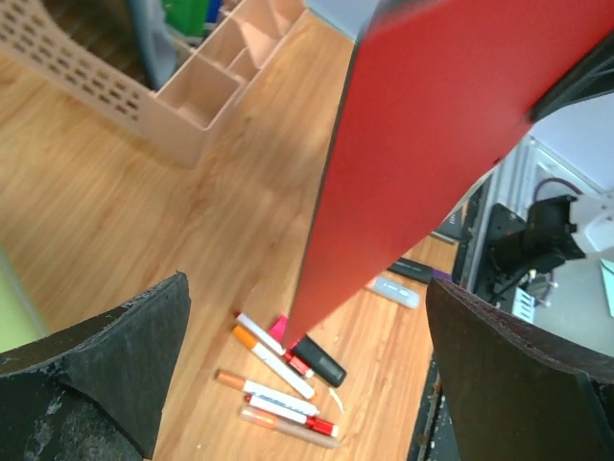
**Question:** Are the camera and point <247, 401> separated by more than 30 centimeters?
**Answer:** Yes

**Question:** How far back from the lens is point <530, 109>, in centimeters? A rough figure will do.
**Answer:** Point <530, 109> sits about 26 centimeters away.

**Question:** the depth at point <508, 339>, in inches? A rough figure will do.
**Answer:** About 4 inches from the camera.

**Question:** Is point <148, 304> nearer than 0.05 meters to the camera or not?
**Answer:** No

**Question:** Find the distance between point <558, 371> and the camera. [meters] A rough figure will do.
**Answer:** Looks like 0.07 meters.

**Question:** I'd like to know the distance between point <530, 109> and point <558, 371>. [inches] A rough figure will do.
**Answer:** Approximately 9 inches.

